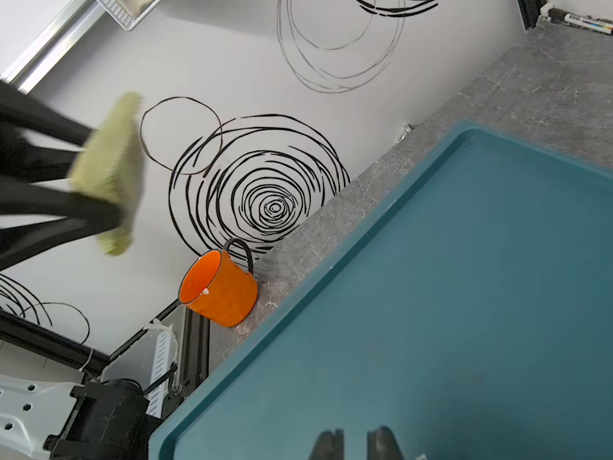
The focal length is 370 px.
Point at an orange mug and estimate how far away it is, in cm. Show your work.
Pixel: (220, 289)
Edges: (195, 261), (256, 298)
Span in the image = √((256 − 195)² + (298 − 261)²) = 71 px
Physical span ≈ 11.1 cm
Distance = focal length × physical span / span in the image = 370 × 11.1 / 71 = 57.8 cm
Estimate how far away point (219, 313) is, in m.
0.55
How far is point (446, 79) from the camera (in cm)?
64.0
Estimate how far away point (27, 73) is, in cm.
46.2
